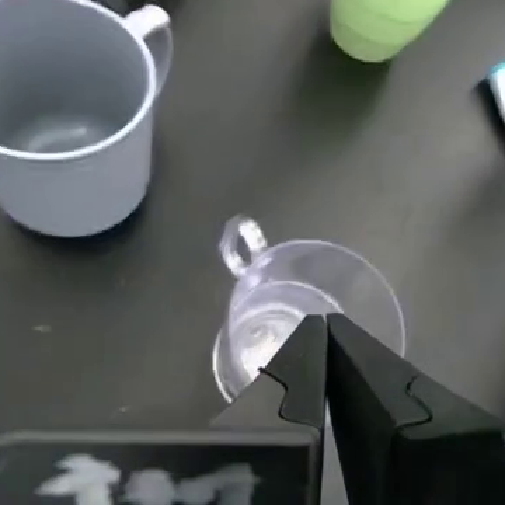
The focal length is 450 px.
One person says the green mug is left of the handle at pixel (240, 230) in the camera view; another says right. Which word did the correct person use: right or left? -> right
If the green mug is the target, is a leftward correction in the camera view the wrong move? -> yes
